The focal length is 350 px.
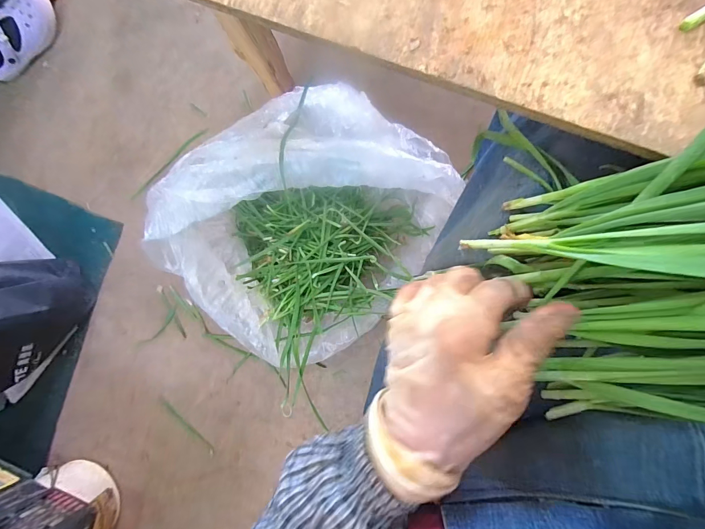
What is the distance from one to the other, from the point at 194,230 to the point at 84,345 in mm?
603

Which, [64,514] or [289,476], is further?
[64,514]

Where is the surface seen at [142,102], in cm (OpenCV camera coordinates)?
(-49.1, -37.8, 81.8)

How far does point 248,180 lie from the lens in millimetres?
479

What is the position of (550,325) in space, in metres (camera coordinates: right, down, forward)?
(0.100, 0.031, 0.178)

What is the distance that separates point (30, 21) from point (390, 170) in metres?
0.97

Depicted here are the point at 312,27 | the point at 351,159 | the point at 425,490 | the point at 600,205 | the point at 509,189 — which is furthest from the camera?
the point at 351,159

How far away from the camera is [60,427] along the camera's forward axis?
947mm

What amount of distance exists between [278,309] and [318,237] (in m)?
0.16

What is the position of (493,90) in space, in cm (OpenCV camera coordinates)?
(8.7, -10.7, 21.6)

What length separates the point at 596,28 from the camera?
0.20 meters

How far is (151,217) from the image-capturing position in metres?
0.53

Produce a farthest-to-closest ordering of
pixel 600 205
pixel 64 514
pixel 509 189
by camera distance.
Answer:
pixel 64 514 → pixel 509 189 → pixel 600 205

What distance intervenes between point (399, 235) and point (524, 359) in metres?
0.53

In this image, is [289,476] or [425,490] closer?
[425,490]

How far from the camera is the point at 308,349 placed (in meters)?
0.62

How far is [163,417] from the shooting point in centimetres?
86.5

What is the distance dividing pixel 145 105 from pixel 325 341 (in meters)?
0.69

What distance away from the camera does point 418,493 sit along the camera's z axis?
0.17 metres

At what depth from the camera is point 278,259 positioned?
2.222 ft

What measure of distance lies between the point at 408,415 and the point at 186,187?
47.7cm

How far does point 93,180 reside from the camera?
82.6cm

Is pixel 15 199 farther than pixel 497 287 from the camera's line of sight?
Yes
